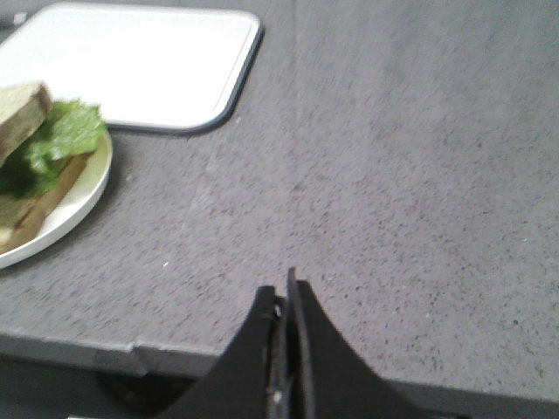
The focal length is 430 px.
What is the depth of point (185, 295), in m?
0.287
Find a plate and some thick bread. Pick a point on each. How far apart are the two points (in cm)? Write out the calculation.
Plate: at (80, 200), depth ≈ 34.3 cm
Thick bread: at (26, 104), depth ≈ 32.6 cm
Gap in the image plane ≈ 7.9 cm
Depth gap = 34.3 - 32.6 = 1.7 cm
Straight-line distance = √(gap in the image plane² + depth gap²) = √(7.9² + 1.7²) = 8.1 cm
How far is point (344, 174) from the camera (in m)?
0.365
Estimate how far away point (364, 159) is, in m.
0.377
